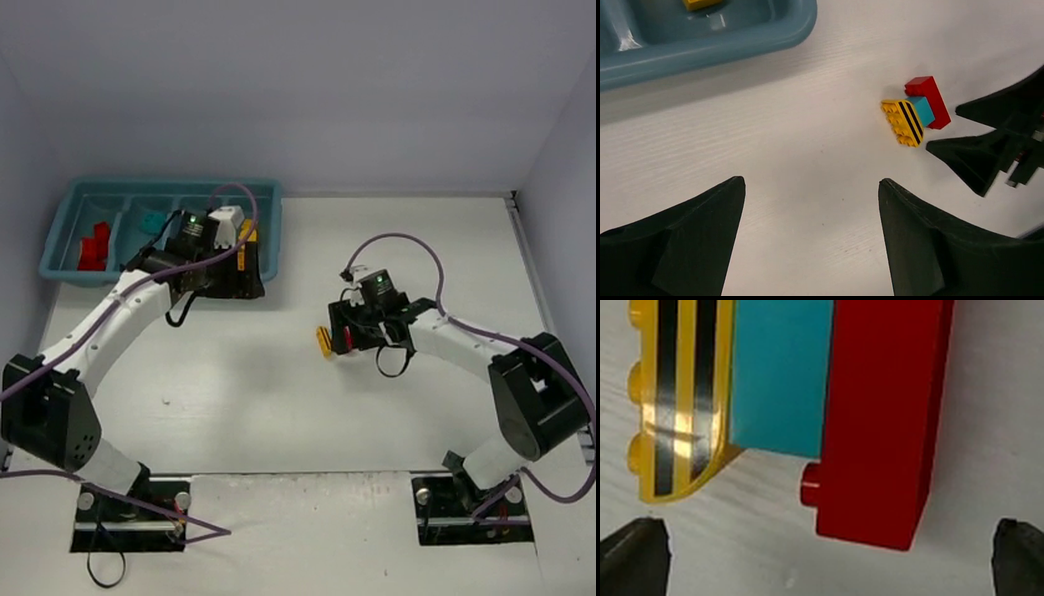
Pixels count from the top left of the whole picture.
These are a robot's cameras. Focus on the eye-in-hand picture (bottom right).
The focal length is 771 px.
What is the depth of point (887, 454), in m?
0.143
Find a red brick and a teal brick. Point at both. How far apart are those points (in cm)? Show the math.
Red brick: pixel (889, 378), depth: about 14.0 cm
Teal brick: pixel (782, 370), depth: about 14.4 cm
Offset in the image plane: about 2.0 cm
Depth offset = 14.4 - 14.0 = 0.4 cm
Straight-line distance = sqrt(offset in the image plane^2 + depth offset^2) = sqrt(2.0^2 + 0.4^2) = 2.0 cm
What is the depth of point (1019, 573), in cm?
12.8
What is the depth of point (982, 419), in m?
0.169
